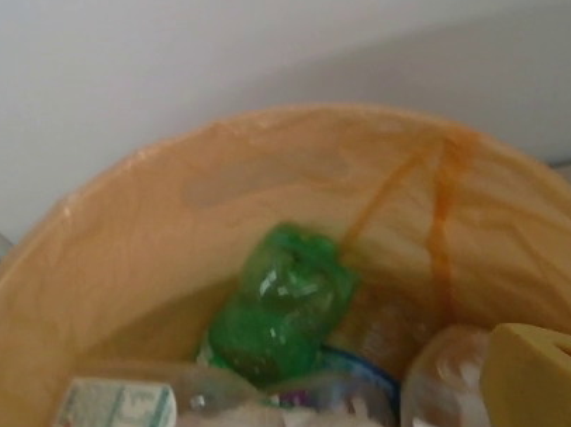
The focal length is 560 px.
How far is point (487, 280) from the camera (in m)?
0.255
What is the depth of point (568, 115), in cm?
47.5
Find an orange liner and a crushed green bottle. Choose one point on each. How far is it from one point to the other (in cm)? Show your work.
Orange liner: pixel (123, 225), depth: about 28.8 cm
Crushed green bottle: pixel (284, 302), depth: about 28.2 cm
Difference across the image: about 9.2 cm
Depth difference = 28.8 - 28.2 = 0.6 cm
Distance = sqrt(difference across the image^2 + depth difference^2) = sqrt(9.2^2 + 0.6^2) = 9.2 cm
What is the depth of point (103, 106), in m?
0.536
